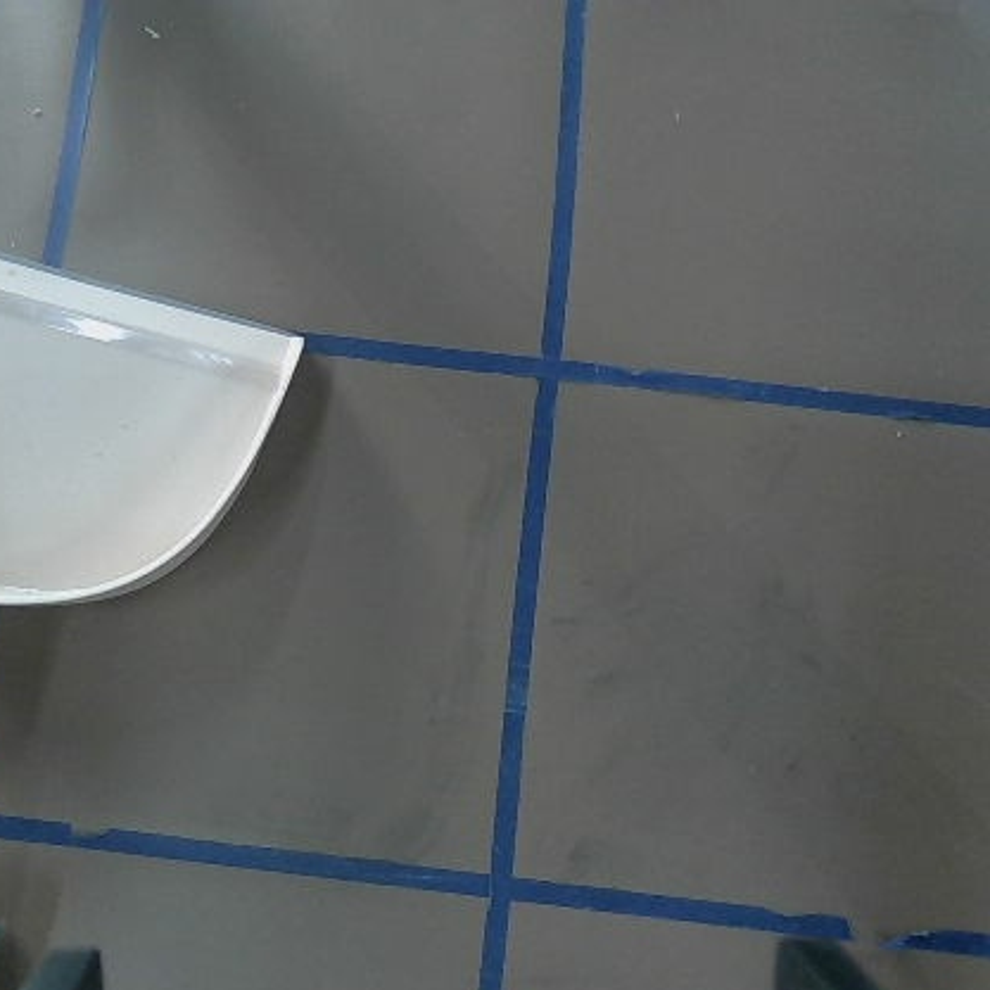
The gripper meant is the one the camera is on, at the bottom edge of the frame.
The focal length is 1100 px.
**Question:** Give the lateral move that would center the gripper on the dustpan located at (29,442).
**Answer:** left 6.4 inches

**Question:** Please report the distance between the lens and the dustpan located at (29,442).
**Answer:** ~20.0 inches

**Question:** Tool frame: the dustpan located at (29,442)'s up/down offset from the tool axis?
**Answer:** up 3.3 inches

